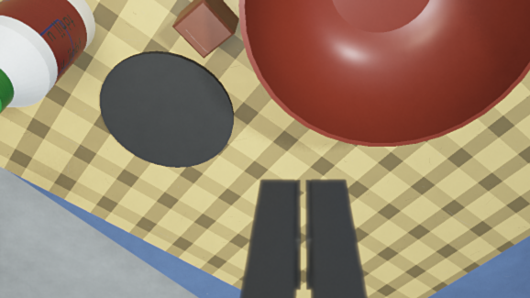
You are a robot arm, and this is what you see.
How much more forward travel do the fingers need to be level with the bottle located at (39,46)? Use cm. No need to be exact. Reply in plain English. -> Only counting the approach direction, the bottle located at (39,46) is forward of the fingertip plane by 17 cm.
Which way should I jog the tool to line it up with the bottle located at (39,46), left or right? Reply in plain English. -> To grasp the bottle located at (39,46), the jaws have to slide left.
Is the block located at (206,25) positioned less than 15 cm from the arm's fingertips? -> Nope.
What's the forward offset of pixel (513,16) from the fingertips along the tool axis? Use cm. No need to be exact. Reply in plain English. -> Along where the gripper points, the separation between its tips and pixel (513,16) is 20 cm.
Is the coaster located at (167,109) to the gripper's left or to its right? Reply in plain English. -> With the gripper as reference, the coaster located at (167,109) sits to the left.
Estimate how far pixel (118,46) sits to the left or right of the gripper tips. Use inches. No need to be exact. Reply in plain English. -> I need to move sideways to line up with pixel (118,46), and the move is 5 in left.
